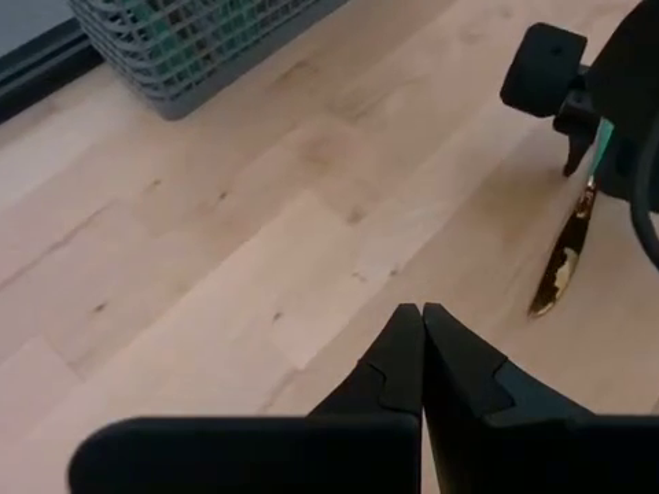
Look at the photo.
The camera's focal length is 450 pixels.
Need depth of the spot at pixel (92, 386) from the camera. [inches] 11.3 inches
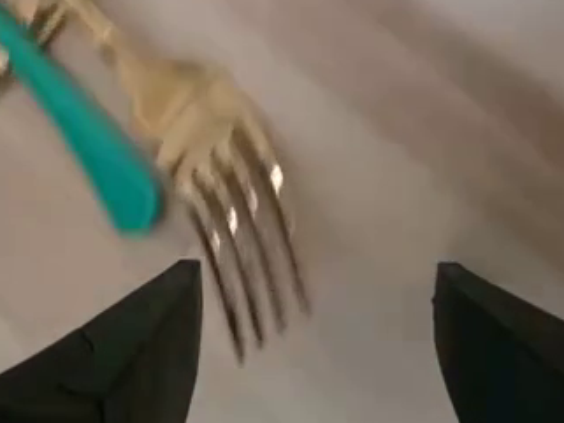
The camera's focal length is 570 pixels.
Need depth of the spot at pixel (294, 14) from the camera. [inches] 4.6 inches
